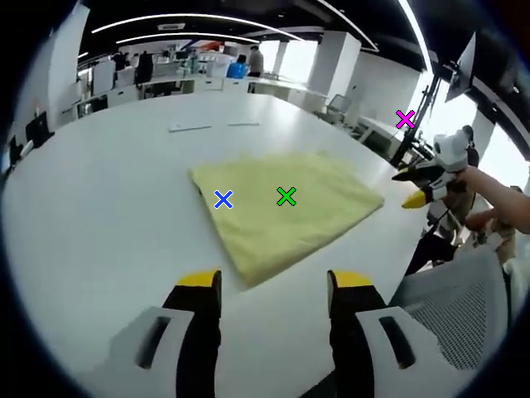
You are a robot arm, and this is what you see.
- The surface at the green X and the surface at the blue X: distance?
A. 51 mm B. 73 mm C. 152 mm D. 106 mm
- D
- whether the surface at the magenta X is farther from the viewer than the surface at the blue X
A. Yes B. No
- A
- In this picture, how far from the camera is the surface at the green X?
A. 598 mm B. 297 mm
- B
